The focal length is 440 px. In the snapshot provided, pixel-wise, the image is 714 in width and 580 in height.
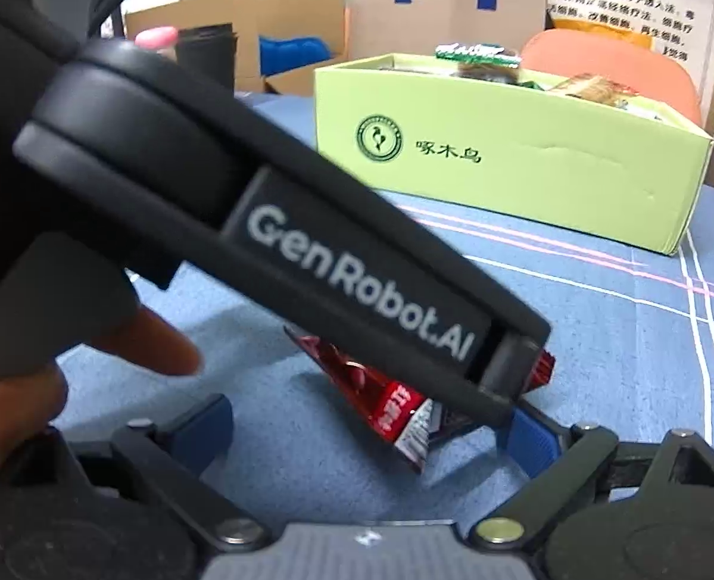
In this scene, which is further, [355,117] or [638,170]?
[355,117]

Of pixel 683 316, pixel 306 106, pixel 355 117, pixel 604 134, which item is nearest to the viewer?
pixel 683 316

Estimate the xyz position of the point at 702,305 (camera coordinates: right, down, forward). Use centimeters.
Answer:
(20.9, 0.9, 21.0)

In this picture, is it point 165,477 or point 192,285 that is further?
point 192,285

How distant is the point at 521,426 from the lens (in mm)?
114

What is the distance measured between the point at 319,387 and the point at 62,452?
0.110 m

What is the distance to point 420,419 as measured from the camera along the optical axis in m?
0.129

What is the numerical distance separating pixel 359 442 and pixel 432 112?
0.726ft

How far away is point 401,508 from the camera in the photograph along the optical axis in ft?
0.420

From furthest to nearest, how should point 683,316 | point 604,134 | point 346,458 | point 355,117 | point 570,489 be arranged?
point 355,117, point 604,134, point 683,316, point 346,458, point 570,489

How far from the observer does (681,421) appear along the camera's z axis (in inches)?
5.71

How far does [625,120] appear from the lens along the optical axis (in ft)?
0.736

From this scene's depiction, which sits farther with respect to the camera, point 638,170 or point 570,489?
point 638,170

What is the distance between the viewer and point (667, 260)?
25.2 centimetres

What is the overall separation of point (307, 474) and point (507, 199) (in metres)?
0.229

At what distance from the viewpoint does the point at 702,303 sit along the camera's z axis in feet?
0.696

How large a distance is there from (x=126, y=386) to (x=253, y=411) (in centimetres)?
6.0

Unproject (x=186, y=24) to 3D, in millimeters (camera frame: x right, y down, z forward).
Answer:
(-305, -470, 642)

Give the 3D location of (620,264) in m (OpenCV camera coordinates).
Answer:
(0.166, -0.017, 0.245)

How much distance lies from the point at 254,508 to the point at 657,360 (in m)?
0.187

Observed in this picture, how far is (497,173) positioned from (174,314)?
21.9cm

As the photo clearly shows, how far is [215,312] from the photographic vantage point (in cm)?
20.8

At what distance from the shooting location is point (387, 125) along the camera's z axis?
0.975 feet
